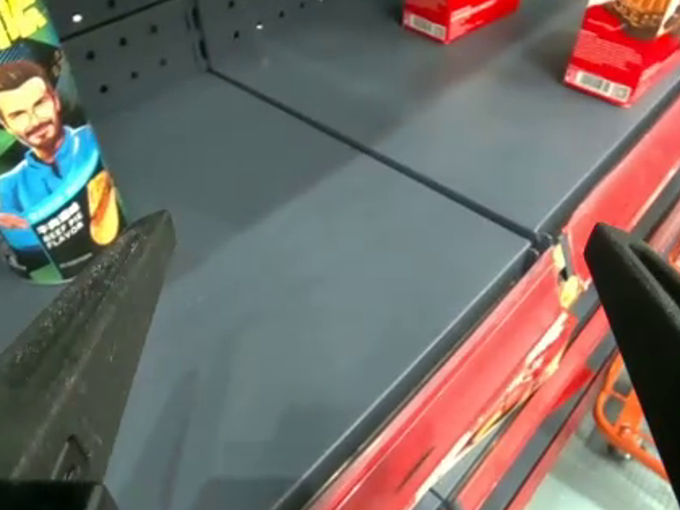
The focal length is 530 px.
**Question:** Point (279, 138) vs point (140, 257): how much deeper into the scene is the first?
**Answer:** 258 mm.

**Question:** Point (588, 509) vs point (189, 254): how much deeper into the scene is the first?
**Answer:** 722 mm.

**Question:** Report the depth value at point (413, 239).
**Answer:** 298 mm.

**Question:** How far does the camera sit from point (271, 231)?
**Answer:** 306 mm.

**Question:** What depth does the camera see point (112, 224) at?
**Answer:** 293 mm.

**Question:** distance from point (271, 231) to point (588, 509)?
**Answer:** 1017 mm.

